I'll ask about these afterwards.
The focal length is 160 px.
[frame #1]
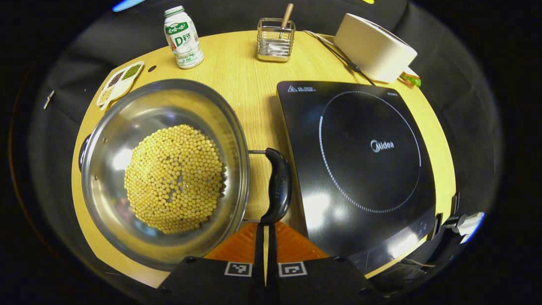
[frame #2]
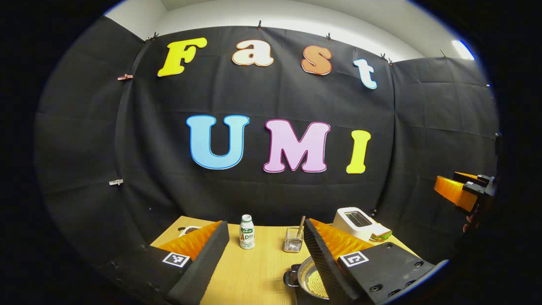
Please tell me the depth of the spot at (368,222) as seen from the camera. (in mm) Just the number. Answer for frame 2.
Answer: 490
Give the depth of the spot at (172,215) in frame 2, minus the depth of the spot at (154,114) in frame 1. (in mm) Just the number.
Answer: 557
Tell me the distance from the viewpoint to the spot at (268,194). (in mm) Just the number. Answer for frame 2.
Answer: 819
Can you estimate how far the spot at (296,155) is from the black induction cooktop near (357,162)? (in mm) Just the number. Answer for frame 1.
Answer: 75
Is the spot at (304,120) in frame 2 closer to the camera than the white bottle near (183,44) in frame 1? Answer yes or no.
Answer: No
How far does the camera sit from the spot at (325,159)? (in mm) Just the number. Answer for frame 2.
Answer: 814
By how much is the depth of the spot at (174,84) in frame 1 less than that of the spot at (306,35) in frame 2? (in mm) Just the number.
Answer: 612
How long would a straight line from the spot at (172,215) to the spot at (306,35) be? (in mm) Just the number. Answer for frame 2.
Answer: 1612
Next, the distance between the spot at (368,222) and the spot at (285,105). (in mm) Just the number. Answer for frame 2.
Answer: 752
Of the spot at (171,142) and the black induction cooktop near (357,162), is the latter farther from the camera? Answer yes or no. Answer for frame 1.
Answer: No
